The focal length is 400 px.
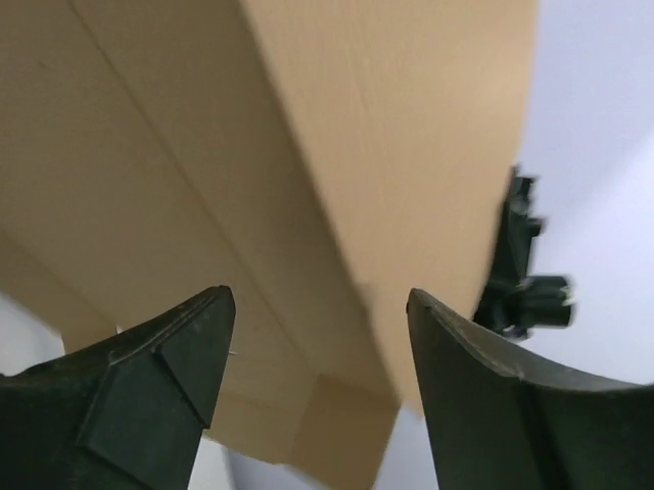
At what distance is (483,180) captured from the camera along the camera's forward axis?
23.9 centimetres

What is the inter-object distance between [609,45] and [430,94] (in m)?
0.705

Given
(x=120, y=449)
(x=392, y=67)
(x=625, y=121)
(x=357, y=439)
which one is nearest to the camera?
(x=120, y=449)

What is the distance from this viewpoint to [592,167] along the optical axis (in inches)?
24.96

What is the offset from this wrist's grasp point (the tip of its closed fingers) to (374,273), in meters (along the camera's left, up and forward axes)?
(-0.021, 0.007, 0.004)

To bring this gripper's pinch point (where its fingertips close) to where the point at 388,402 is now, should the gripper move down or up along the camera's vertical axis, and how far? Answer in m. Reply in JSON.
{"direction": "down", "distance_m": 0.061}

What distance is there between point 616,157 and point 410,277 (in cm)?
63.5

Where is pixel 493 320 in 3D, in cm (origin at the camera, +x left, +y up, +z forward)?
(-16.3, -7.2, 40.1)

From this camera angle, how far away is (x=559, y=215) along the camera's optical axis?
632mm

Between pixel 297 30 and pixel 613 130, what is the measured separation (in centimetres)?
72.5

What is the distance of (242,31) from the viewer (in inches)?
3.49

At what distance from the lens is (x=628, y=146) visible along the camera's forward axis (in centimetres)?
63.1

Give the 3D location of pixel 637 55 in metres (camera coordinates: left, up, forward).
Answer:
(-0.498, 0.315, 0.644)

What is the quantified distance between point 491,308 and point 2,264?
0.408 metres

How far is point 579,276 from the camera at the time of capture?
2.069 feet

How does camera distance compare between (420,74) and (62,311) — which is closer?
(420,74)

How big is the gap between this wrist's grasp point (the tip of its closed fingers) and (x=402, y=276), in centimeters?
4.3

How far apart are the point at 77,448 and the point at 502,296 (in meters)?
0.387

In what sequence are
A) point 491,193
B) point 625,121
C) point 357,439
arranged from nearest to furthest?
point 357,439
point 491,193
point 625,121

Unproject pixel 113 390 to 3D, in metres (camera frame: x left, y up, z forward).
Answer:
(0.038, -0.025, 0.069)

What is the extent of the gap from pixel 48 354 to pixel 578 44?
856mm

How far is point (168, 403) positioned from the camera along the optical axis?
9.1 centimetres

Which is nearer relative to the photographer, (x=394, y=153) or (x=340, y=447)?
(x=394, y=153)

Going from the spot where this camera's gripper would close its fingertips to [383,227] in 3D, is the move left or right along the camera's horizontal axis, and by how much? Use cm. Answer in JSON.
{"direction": "right", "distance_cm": 2.4}

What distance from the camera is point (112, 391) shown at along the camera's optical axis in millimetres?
69

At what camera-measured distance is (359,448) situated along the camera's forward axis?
201mm

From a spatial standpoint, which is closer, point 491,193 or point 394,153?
point 394,153
